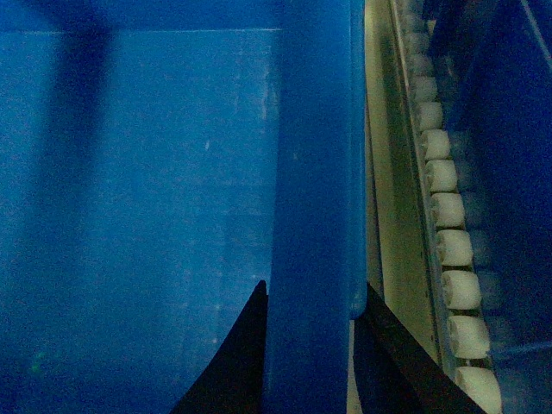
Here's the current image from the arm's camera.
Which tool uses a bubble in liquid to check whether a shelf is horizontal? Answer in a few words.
A spirit level.
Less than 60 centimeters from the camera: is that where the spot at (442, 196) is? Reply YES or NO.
YES
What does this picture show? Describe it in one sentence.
A dim close-up shows black gripper fingers at the bottom edge by the wall of a blue container, with a row of white rollers along a rail on the right.
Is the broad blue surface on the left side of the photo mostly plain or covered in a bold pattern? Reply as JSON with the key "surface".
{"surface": "mostly plain"}
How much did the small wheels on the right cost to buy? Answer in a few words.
Can't tell from the photo.
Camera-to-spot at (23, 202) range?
24.1 centimeters
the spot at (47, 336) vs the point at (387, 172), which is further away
The point at (387, 172)
